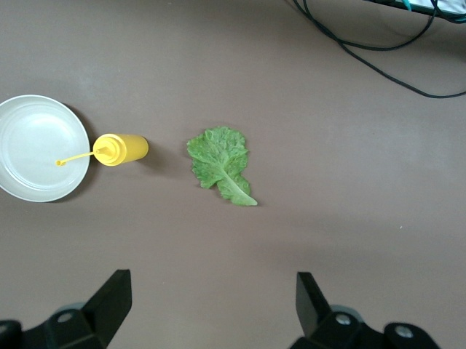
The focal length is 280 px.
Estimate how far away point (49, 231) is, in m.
0.563
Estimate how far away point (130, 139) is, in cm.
46.1
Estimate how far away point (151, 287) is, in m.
0.586
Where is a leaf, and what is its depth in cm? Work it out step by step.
Position in the image: (217, 150)
Edges: (213, 128), (226, 198)
Size in the image = √((226 − 213)² + (198 − 128)²) = 71 px
Actual size ≈ 13.8 cm
Distance = focal length × actual size ÷ size in the image = 280 × 13.8 ÷ 71 = 54.4 cm
